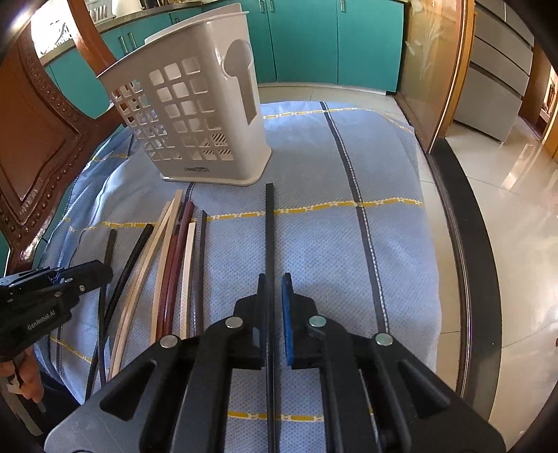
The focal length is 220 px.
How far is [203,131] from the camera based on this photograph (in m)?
0.159

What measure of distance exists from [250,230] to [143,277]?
10.8cm

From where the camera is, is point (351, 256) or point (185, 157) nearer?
point (351, 256)

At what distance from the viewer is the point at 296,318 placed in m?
0.088

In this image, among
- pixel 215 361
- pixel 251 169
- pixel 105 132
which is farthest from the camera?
pixel 105 132

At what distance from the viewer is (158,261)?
0.173 metres

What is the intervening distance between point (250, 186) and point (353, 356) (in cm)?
17.4

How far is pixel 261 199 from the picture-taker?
0.636 feet

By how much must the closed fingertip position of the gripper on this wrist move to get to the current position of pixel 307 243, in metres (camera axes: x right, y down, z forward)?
(0.023, -0.024, 0.032)

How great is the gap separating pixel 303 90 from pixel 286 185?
1372 mm

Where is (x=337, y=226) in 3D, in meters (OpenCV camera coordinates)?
(0.049, 0.000, 0.164)

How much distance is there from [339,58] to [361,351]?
1520 millimetres

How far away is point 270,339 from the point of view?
0.125 m

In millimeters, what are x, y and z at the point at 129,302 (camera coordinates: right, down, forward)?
(-131, 68, 151)

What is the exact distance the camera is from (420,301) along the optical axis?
0.397 ft

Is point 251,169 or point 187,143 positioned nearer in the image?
point 187,143

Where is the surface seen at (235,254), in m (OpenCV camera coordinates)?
(-0.032, 0.022, 0.166)

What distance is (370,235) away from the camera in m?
0.155

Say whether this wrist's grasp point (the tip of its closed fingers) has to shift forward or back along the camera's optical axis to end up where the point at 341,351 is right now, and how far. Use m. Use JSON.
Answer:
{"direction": "back", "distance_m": 0.065}

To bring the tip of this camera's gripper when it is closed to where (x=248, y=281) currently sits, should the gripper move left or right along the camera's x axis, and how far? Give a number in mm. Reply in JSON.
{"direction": "left", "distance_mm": 21}

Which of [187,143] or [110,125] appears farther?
[110,125]

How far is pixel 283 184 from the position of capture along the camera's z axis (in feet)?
0.653

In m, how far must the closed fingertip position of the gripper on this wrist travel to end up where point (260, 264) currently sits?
0.033

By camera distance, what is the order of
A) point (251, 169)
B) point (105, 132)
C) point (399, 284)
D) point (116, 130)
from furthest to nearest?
point (116, 130)
point (105, 132)
point (251, 169)
point (399, 284)

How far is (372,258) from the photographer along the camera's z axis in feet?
0.477

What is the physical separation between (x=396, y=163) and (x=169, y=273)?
0.790 feet

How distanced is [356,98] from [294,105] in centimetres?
120.8
